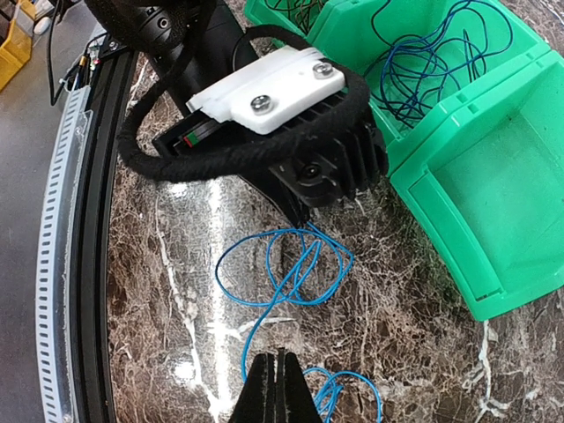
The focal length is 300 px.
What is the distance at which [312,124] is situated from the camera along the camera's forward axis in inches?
3.05

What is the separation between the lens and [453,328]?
188 mm

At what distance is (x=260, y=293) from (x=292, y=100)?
0.170 m

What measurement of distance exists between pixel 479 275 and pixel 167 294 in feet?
0.788

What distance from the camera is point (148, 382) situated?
22.5 cm

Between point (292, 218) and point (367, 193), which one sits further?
point (367, 193)

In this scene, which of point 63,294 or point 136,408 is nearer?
point 136,408

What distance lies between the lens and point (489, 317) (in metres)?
0.153

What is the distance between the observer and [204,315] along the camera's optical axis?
0.232m

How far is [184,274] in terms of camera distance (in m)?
0.245

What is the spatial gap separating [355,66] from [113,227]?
280mm

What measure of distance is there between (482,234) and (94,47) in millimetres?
555

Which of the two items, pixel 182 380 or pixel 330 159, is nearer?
pixel 330 159

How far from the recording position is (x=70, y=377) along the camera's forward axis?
239mm

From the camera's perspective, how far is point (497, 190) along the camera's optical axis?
203mm

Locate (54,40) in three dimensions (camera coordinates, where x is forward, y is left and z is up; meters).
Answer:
(0.446, 0.461, 0.359)

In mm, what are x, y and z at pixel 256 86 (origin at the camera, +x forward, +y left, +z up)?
(101, 6, 45)

